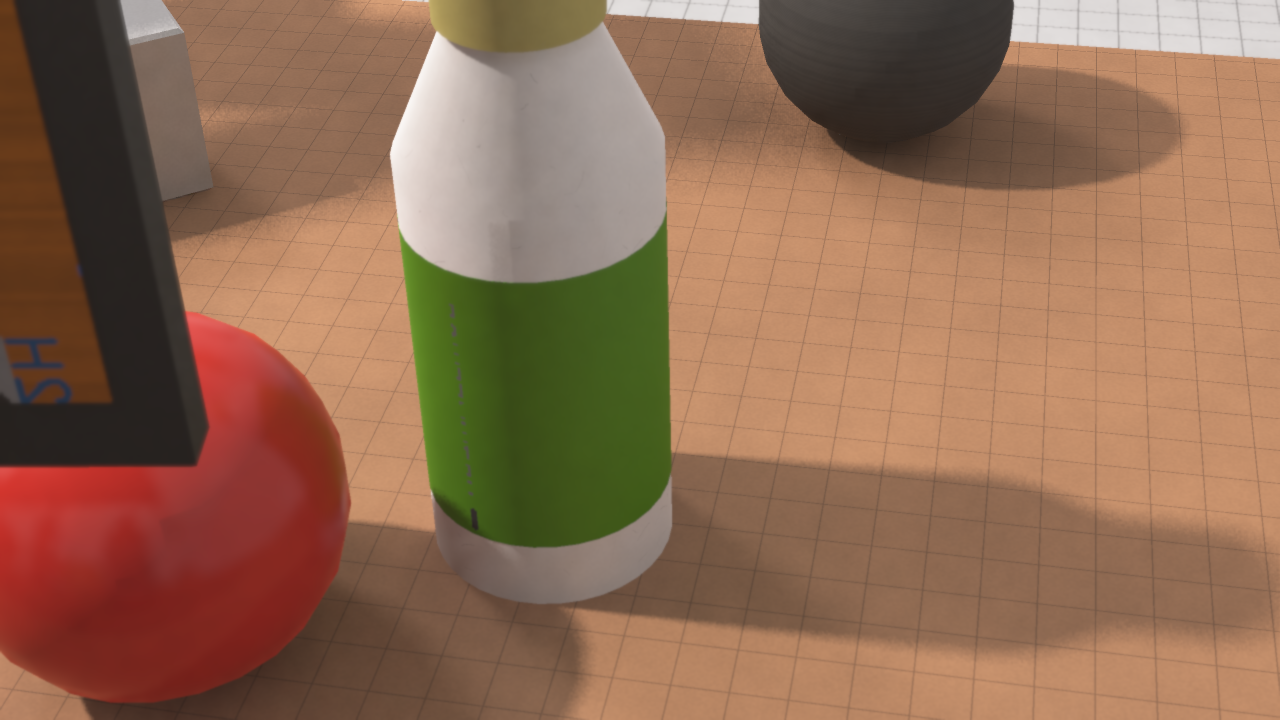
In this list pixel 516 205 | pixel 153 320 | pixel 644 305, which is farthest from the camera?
pixel 644 305

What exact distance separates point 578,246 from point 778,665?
0.09 meters

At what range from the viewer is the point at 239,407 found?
32.0 centimetres

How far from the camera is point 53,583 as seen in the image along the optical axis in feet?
1.01

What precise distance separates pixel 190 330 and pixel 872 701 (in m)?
0.14

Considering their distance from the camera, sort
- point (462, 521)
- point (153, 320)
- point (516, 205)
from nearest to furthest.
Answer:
point (153, 320), point (516, 205), point (462, 521)

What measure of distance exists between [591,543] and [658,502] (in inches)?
0.69

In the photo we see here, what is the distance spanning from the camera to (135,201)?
0.719ft

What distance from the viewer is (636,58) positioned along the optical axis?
0.55 meters

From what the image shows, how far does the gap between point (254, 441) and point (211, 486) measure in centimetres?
1.2

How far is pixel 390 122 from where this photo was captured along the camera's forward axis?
0.52 m

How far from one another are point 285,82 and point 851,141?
0.17 m

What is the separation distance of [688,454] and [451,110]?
0.12 m

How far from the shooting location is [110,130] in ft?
0.70

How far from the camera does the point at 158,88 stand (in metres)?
0.47

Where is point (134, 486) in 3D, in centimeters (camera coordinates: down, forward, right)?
(2.1, 30.7, -8.3)

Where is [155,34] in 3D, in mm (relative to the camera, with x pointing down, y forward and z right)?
(-81, 463, -120)

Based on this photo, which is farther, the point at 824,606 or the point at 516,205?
the point at 824,606

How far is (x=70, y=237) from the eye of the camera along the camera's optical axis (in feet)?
0.73

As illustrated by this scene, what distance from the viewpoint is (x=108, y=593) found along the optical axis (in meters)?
0.31

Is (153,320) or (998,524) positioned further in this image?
(998,524)

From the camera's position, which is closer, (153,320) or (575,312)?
(153,320)

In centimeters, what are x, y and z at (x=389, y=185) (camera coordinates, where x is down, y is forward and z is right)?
(-4.6, 49.4, -6.6)
